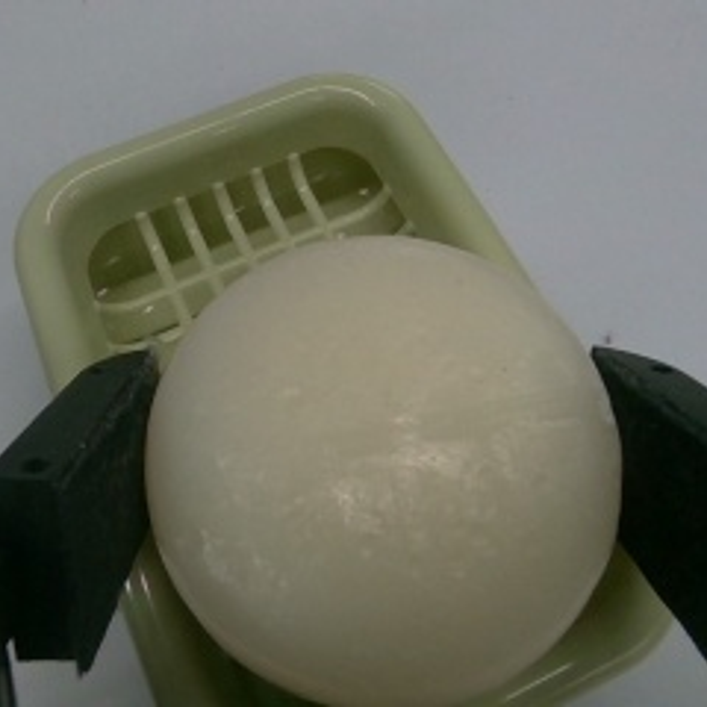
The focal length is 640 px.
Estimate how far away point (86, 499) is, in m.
0.070
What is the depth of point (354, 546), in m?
0.069
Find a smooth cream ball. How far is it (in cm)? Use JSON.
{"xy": [381, 449], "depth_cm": 7.2}
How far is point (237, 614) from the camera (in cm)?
7.1
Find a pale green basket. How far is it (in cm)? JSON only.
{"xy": [313, 163], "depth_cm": 14.1}
